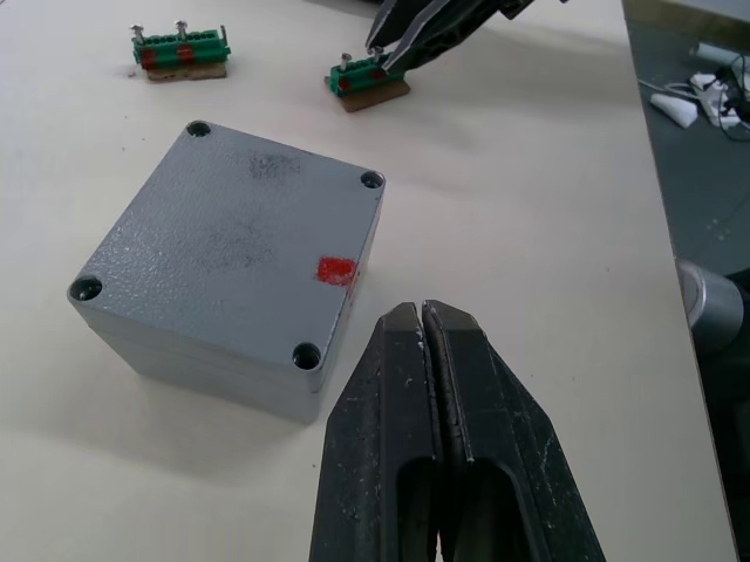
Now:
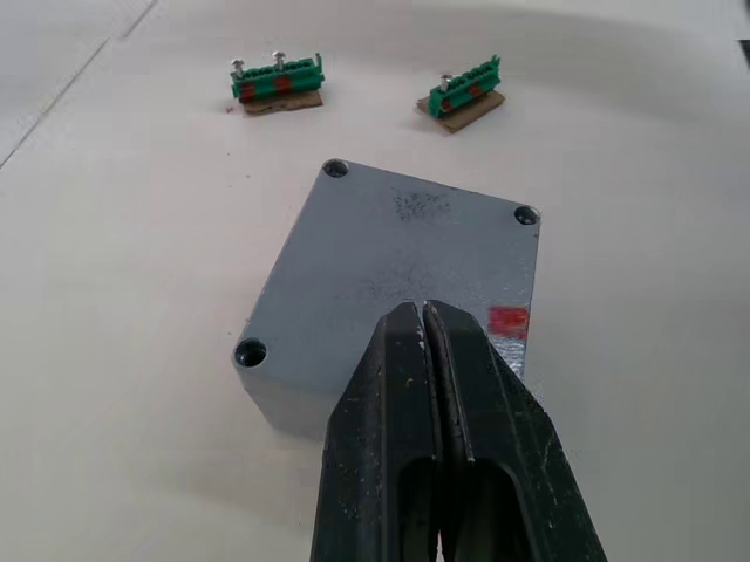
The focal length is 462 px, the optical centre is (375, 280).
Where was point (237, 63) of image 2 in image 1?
[136, 28]
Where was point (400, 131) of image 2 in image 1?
[300, 108]
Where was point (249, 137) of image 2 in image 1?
[148, 103]
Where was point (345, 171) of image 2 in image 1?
[207, 132]
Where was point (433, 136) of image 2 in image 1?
[327, 113]
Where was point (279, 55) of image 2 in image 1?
[180, 24]
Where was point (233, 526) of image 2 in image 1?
[84, 461]
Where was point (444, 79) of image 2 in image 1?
[344, 58]
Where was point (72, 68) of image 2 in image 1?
out of view
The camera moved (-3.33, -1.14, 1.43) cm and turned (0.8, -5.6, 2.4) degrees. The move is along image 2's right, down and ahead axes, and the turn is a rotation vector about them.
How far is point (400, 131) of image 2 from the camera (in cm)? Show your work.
Match in image 1: (300, 108)
Lens distortion: small
With the camera's turn undone = (300, 108) rotated by (-0.8, 5.6, -2.4) degrees = (339, 120)
Parallax in x = 339 - 400 = -61 px
Pixels from centre = 339 - 375 = -36 px
Depth = (focal length * move right - pixels from centre * move ahead) / parallax = (462 * (-3.33) - (-36) * 1.43) / (-61) = (-1538.46 - (-51.48)) / (-61) = -1486.98 / (-61) = 24.4 cm
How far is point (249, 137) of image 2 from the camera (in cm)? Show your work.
Match in image 1: (148, 103)
Lens distortion: small
With the camera's turn undone = (148, 103) rotated by (-0.8, 5.6, -2.4) degrees = (196, 126)
Parallax in x = 196 - 249 = -53 px
Pixels from centre = 196 - 375 = -179 px
Depth = (focal length * move right - pixels from centre * move ahead) / parallax = (462 * (-3.33) - (-179) * 1.43) / (-53) = (-1538.46 - (-255.97)) / (-53) = -1282.49 / (-53) = 24.2 cm
